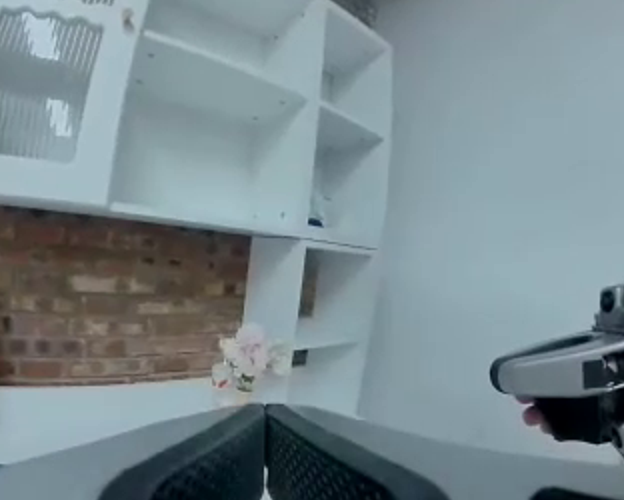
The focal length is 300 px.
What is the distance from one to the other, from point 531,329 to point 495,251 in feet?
0.848

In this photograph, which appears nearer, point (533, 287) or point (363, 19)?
point (533, 287)

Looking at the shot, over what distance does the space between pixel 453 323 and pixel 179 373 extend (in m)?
0.896

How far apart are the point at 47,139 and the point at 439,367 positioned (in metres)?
1.206

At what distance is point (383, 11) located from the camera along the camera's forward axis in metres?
1.282

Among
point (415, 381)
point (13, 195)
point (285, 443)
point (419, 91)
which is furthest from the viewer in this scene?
point (419, 91)

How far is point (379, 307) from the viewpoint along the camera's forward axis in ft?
3.977

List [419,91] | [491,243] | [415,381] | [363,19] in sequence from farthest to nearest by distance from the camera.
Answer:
[363,19] > [419,91] > [415,381] > [491,243]

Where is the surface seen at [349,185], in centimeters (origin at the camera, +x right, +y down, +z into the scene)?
(11.7, -20.1, 93.4)

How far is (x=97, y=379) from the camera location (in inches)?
25.37

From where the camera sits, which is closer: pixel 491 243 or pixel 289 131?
pixel 289 131

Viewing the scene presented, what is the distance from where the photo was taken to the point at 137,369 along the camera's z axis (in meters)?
0.719

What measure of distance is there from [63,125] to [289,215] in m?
0.487

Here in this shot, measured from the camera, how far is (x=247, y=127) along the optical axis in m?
0.814

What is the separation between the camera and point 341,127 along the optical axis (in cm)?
79.6

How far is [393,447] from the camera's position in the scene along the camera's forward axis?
0.238 feet

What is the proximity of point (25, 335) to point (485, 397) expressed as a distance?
132.4 centimetres

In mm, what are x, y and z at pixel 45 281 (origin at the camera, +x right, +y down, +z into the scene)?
(-637, 73, 554)

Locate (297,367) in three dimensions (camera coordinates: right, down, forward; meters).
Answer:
(-0.045, 0.406, 1.005)

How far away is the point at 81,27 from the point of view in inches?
13.11

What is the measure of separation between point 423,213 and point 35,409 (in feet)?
4.322

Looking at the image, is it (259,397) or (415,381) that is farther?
(415,381)

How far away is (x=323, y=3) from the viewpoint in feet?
2.250
